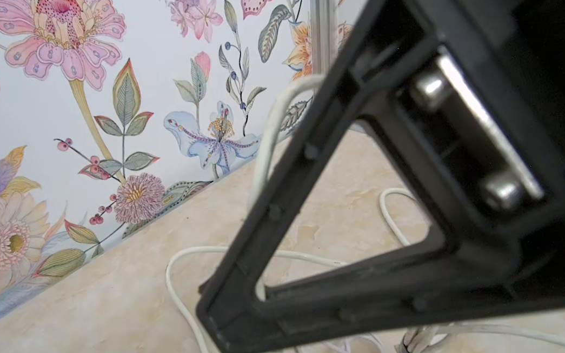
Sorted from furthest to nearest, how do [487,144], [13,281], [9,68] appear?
[13,281] → [9,68] → [487,144]

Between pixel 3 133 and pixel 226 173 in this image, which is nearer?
pixel 3 133

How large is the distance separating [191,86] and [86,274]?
1.044 feet

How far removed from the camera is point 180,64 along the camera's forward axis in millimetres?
582

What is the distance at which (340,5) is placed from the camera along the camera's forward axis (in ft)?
2.514

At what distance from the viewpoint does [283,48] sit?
29.47 inches

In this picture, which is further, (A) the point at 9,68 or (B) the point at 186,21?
(B) the point at 186,21

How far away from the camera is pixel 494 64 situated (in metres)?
0.056

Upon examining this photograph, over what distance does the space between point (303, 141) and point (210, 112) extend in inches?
23.81

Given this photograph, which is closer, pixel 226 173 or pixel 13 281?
pixel 13 281

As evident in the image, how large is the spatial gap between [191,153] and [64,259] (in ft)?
0.845

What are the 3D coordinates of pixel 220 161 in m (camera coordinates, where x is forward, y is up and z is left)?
(0.695, 0.024, 0.122)

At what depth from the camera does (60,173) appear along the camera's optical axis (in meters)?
0.476

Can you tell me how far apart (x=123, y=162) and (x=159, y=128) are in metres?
0.077

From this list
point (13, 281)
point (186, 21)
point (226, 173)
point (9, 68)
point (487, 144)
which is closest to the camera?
point (487, 144)

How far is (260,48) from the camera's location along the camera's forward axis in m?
0.701

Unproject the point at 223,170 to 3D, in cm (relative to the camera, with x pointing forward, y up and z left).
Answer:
(70.7, 0.8, 11.8)

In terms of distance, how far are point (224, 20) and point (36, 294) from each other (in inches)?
19.45

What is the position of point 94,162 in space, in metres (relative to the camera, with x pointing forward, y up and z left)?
(0.509, 0.018, 0.273)

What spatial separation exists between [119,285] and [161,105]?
26.5cm

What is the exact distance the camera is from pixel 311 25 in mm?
793

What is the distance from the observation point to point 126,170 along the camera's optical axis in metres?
0.551

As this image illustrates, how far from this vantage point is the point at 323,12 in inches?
30.57
